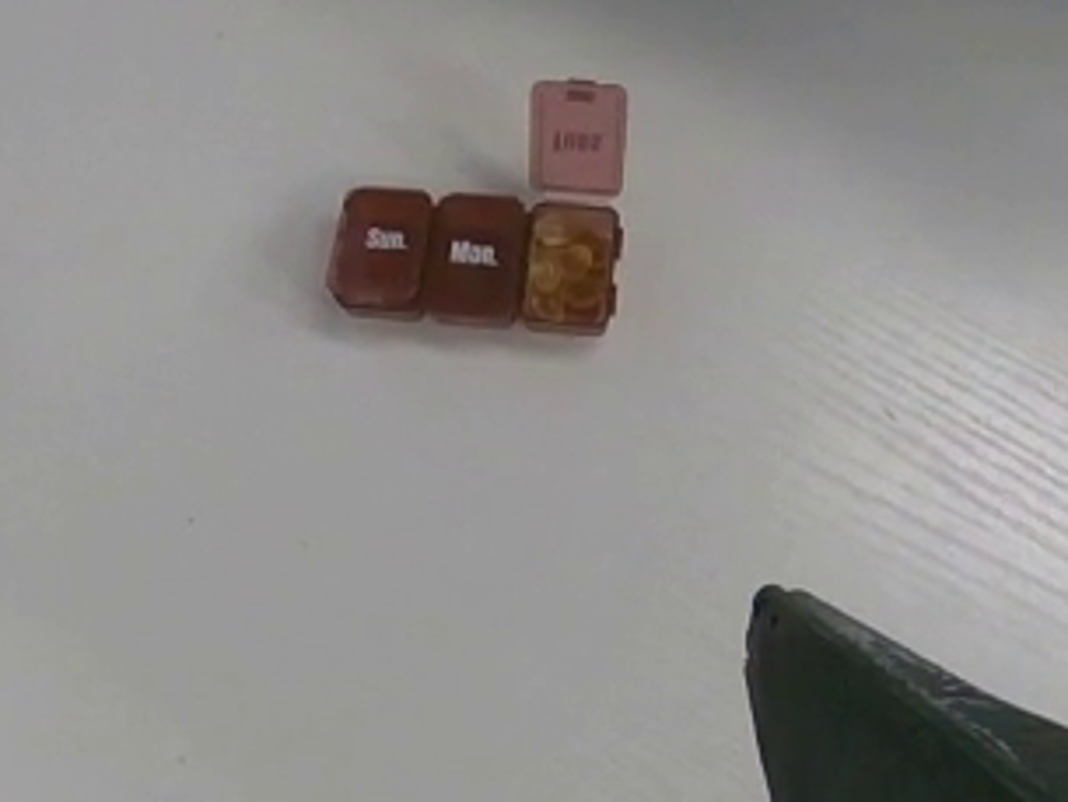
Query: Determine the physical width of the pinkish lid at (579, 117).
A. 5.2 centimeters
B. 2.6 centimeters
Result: B
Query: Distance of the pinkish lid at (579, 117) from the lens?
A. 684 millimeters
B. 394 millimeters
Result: B
